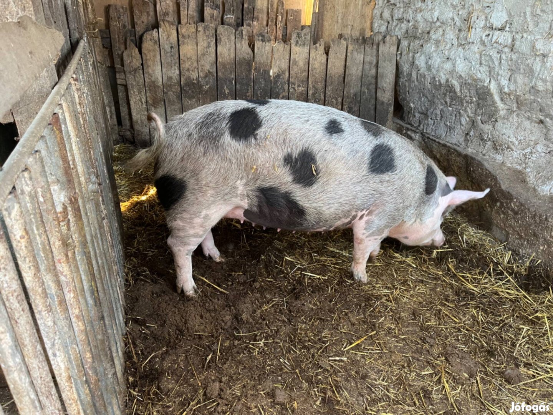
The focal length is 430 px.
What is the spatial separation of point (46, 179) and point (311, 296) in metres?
2.37

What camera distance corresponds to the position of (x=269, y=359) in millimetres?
2779

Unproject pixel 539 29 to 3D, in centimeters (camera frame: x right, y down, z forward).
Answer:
(207, -140, 335)

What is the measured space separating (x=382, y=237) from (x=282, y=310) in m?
1.02

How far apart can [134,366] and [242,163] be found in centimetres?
145

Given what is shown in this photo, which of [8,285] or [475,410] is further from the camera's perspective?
[475,410]

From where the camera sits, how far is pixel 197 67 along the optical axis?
15.5 feet

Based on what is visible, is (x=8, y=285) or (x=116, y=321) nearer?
(x=8, y=285)

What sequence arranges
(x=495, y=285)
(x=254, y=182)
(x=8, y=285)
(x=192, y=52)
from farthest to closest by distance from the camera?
(x=192, y=52) → (x=495, y=285) → (x=254, y=182) → (x=8, y=285)

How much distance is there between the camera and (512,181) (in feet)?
12.3

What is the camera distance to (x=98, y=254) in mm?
2141

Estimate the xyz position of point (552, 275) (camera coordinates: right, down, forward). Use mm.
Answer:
(2277, 563, 3518)

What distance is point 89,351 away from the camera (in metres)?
1.70

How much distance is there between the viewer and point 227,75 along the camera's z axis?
4.79m

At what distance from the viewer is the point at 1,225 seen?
111 centimetres

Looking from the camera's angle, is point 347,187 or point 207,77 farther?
point 207,77

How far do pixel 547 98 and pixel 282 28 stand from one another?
9.07 feet

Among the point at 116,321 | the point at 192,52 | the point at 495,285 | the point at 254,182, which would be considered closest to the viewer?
the point at 116,321

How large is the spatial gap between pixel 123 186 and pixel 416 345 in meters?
3.32

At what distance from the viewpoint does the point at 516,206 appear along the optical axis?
372 centimetres

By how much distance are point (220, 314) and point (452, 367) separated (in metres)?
1.64

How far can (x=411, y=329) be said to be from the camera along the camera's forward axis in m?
3.16

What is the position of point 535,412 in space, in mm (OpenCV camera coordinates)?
(1591, 1260, 2621)
